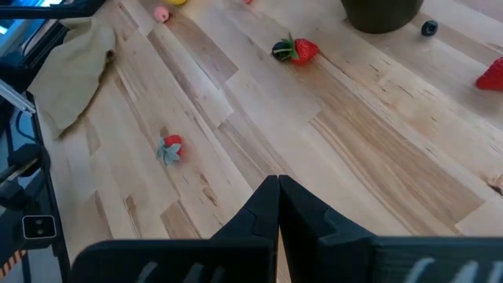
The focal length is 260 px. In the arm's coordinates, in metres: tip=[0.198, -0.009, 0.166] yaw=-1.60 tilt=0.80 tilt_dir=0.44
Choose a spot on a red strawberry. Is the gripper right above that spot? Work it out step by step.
Red strawberry: pixel (490, 82)
Where the gripper would land: (341, 212)
Gap right in the image ≈ 0.148 m
Gap up in the image ≈ 0.114 m
Image right, in the arm's axes = (cos(yaw), sin(yaw)) = (cos(-1.60), sin(-1.60)) = (-0.029, -1.000)
Image up, in the arm's axes = (-sin(yaw), cos(yaw)) = (1.000, -0.029)
Move = gap right * image right + gap up * image up = 0.148 * (-0.029, -1.000) + 0.114 * (1.000, -0.029) = (0.110, -0.151) m
Goal = tip + move = (0.198, -0.009) + (0.110, -0.151) = (0.308, -0.160) m
Length of the move = sqrt(0.110^2 + (-0.151)^2) = 0.187 m
Lined up (within 0.02 m)? 0.187 >= 0.02, so no
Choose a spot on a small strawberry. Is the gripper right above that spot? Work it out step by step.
Small strawberry: pixel (299, 49)
Where the gripper would land: (341, 212)
Gap right in the image ≈ -0.025 m
Gap up in the image ≈ 0.189 m
Image right, in the arm's axes = (cos(yaw), sin(yaw)) = (cos(-1.60), sin(-1.60)) = (-0.029, -1.000)
Image up, in the arm's axes = (-sin(yaw), cos(yaw)) = (1.000, -0.029)
Move = gap right * image right + gap up * image up = -0.025 * (-0.029, -1.000) + 0.189 * (1.000, -0.029) = (0.190, 0.020) m
Goal = tip + move = (0.198, -0.009) + (0.190, 0.020) = (0.388, 0.011) m
Length of the move = sqrt(0.190^2 + 0.020^2) = 0.191 m
Lined up (within 0.02 m)? 0.191 >= 0.02, so no
